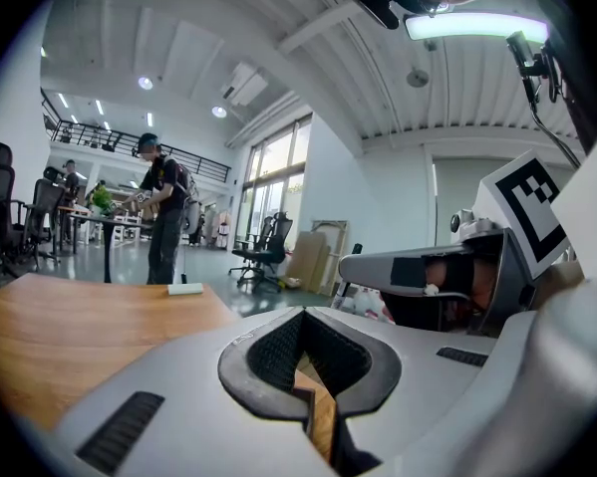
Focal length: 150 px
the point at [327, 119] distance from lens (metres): 1.6
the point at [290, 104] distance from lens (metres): 3.5
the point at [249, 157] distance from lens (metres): 5.2
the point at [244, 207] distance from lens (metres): 5.0
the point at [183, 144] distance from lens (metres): 4.2
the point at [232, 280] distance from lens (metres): 2.2
